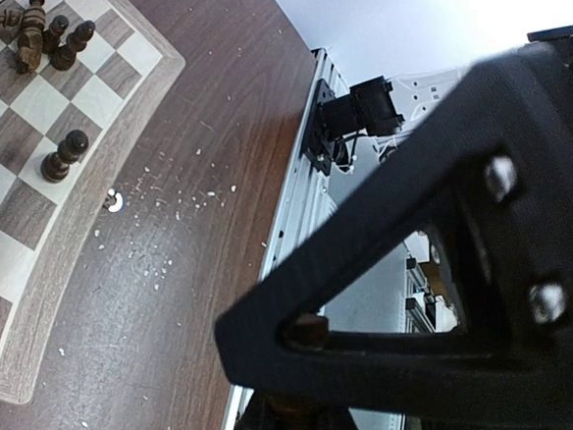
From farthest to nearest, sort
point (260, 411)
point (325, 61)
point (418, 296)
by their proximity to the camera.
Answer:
point (418, 296)
point (325, 61)
point (260, 411)

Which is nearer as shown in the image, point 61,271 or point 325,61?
point 61,271

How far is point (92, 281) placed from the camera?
0.19 meters

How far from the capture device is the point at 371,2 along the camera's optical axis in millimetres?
529

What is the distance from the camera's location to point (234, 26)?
385mm

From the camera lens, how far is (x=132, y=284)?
21.6cm

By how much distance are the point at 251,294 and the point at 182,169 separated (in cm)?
23.5

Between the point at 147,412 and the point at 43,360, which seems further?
the point at 147,412

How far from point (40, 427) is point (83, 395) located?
0.04 m

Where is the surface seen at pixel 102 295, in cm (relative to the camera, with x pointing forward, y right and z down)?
(19.4, -12.4, 5.3)

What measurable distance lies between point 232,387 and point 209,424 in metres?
0.04

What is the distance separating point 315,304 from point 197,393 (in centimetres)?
23.3

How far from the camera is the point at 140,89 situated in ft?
0.73

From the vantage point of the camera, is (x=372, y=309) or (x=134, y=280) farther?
(x=372, y=309)

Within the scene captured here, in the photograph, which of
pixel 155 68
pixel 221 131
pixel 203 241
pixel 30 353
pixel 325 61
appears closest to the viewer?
pixel 30 353

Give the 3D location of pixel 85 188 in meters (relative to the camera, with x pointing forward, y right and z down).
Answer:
(0.176, -0.122, -0.017)

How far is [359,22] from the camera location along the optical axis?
57.1 cm

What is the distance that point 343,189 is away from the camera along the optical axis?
55.0 centimetres

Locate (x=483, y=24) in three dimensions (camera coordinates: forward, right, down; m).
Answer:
(0.512, 0.394, -0.390)

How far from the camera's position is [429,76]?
38.9 centimetres

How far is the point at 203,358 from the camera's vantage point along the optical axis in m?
0.25

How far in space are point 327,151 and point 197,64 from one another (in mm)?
255

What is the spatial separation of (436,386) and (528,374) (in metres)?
0.01
